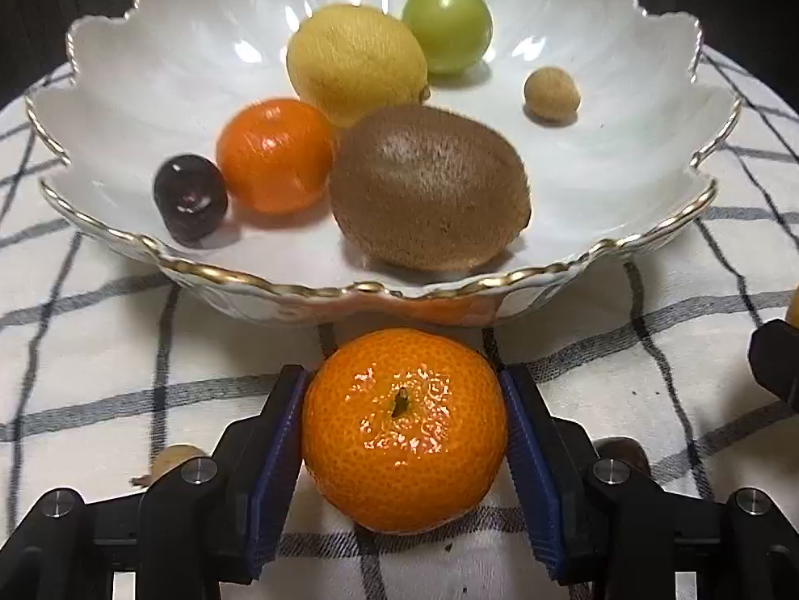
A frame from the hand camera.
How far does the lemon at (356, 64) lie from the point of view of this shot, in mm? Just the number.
184
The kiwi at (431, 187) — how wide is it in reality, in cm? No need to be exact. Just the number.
6
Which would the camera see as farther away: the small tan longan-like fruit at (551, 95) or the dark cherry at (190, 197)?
small tan longan-like fruit
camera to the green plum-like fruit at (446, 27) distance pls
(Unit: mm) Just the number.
222
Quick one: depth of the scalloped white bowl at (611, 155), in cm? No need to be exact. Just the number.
20
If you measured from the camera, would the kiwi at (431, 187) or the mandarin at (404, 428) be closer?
mandarin
